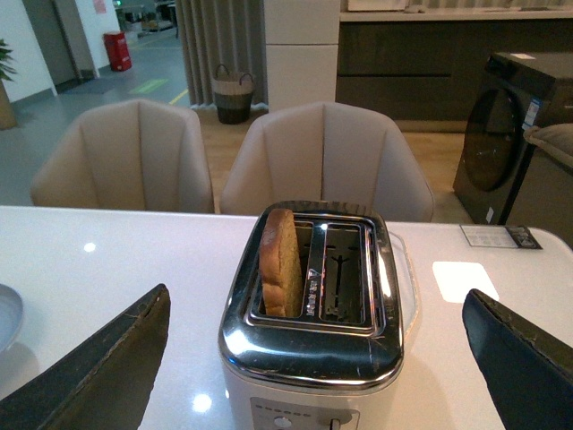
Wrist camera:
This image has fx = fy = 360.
Estimate the extra distance from the camera to the surface at (x=223, y=360) compared with the surface at (x=137, y=416). No need to be exact. Say it as you would aloud. Answer: One hundred ninety millimetres
What's the 3D distance the surface at (x=363, y=406) to the surface at (x=372, y=116)? No need to be exact. Say it as you would aloud. Answer: Seven hundred forty-three millimetres
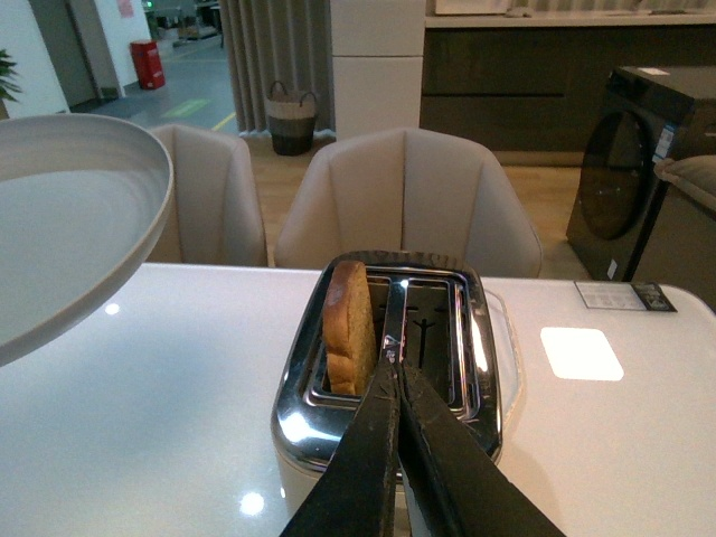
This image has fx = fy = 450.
Estimate the extra distance from the camera to the surface at (x=297, y=278) compared with the surface at (x=559, y=441). No need to be exact. Say it as you would aloud. Answer: Two hundred eighty-four millimetres
What's the 3D distance the surface at (x=657, y=430) to the surface at (x=488, y=445)? No need to be exact. Say it as you would aloud. Answer: Three hundred fifty-nine millimetres
